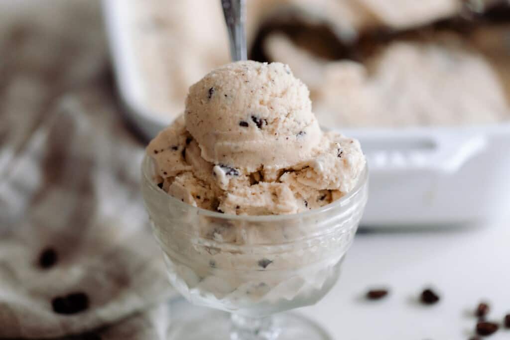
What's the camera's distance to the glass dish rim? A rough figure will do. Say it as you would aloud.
fifteen inches
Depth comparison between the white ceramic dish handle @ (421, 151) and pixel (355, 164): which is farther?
the white ceramic dish handle @ (421, 151)
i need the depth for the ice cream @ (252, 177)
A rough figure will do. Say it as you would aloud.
sixteen inches
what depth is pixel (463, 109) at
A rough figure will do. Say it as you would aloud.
twenty-five inches
